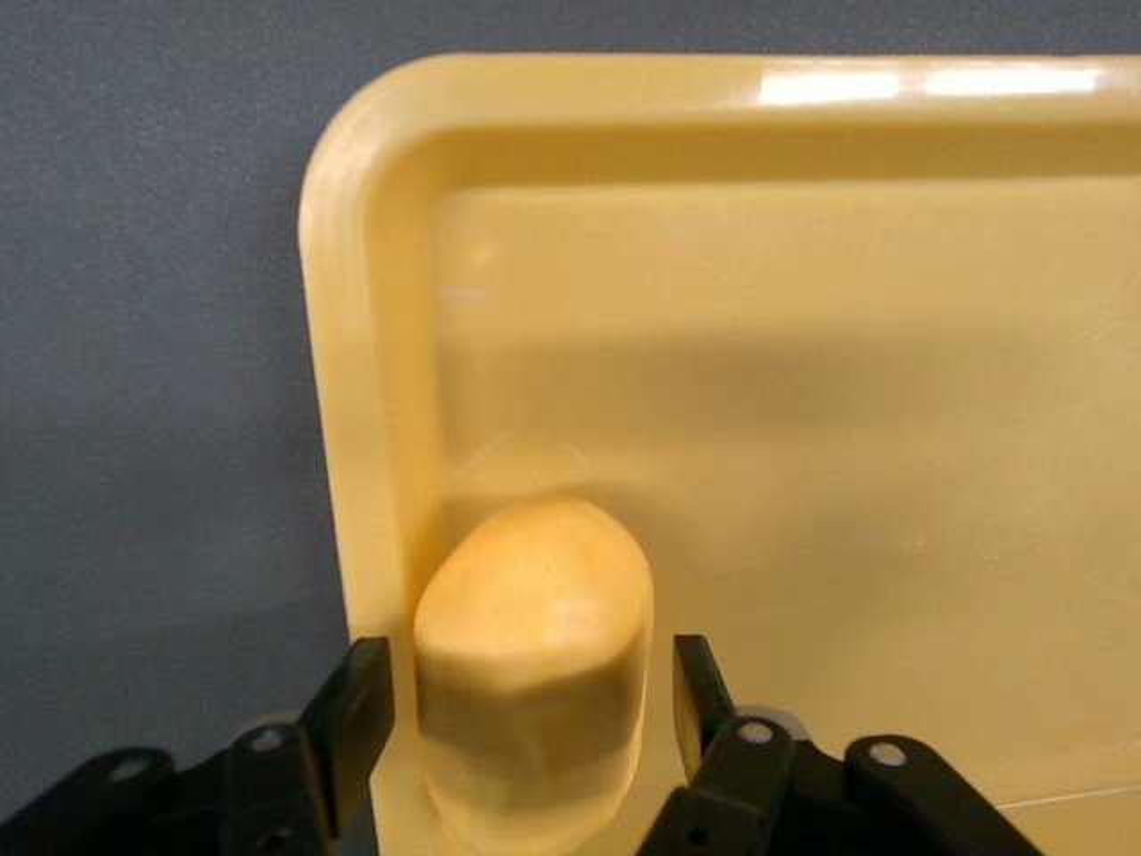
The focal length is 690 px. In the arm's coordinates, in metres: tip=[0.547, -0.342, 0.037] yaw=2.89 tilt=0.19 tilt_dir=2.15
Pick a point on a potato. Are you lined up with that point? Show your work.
Potato: at (533, 689)
Going straight down, the gripper lands at: (532, 696)
Error right in the image ≈ -0.001 m
Error up in the image ≈ 0.012 m
Image right, in the arm's axes = (cos(yaw), sin(yaw)) = (cos(2.89), sin(2.89)) = (-0.969, 0.249)
Image up, in the arm's axes = (-sin(yaw), cos(yaw)) = (-0.249, -0.969)
Move = error right × image right + error up × image up = -0.001 × (-0.969, 0.249) + 0.012 × (-0.249, -0.969) = (-0.002, -0.012) m
Target = tip + move = (0.547, -0.342) + (-0.002, -0.012) = (0.545, -0.354) m
Length of the move = √((-0.002)² + (-0.012)²) = 0.012 m
Lined up (within 0.02 m)? 0.012 < 0.02, so yes
